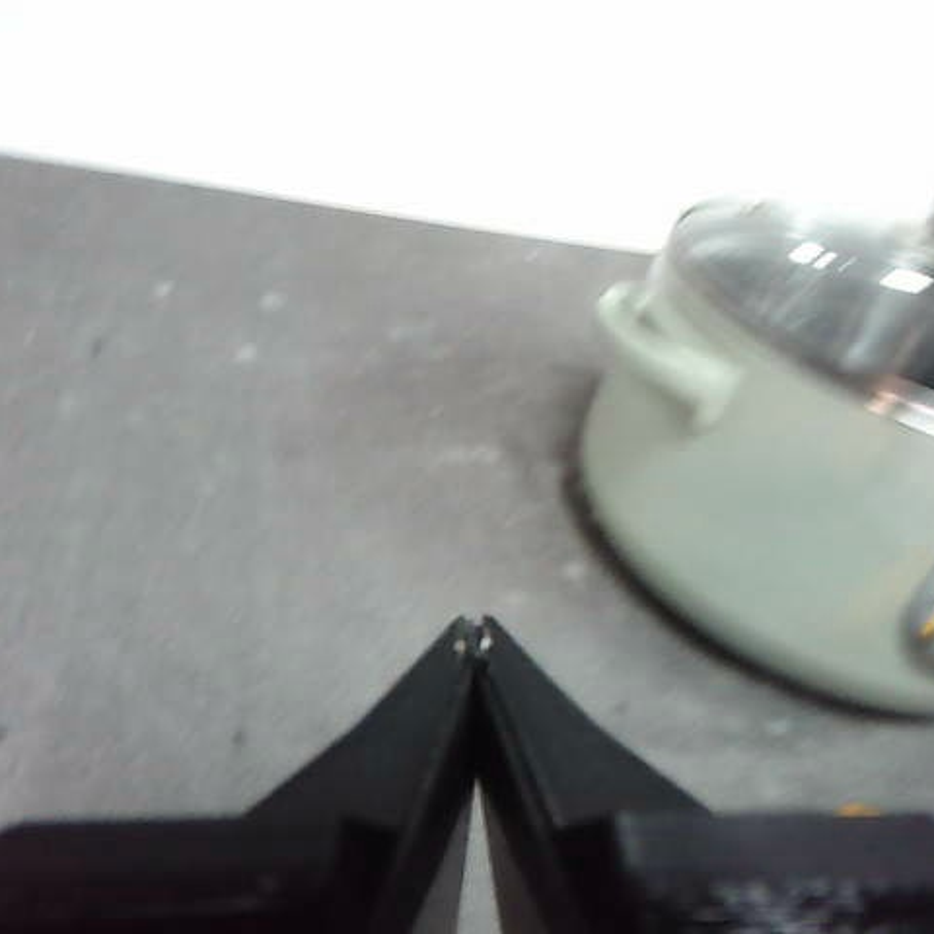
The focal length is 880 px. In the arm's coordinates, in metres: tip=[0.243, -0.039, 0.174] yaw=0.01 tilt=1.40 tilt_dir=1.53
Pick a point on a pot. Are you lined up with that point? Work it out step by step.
Pot: pixel (812, 526)
Where the gripper would land, going straight down: below the image
Gap right in the image: about 0.142 m
Gap up in the image: about 0.165 m
Image right, in the arm's axes = (cos(yaw), sin(yaw)) = (cos(0.01), sin(0.01)) = (1.000, 0.010)
Image up, in the arm's axes = (-sin(yaw), cos(yaw)) = (-0.010, 1.000)
Move = gap right * image right + gap up * image up = 0.142 * (1.000, 0.010) + 0.165 * (-0.010, 1.000) = (0.140, 0.166) m
Target = tip + move = (0.243, -0.039) + (0.140, 0.166) = (0.383, 0.127) m
Distance to move = sqrt(0.140^2 + 0.166^2) = 0.217 m
Lined up (within 0.02 m)? 0.217 >= 0.02, so no
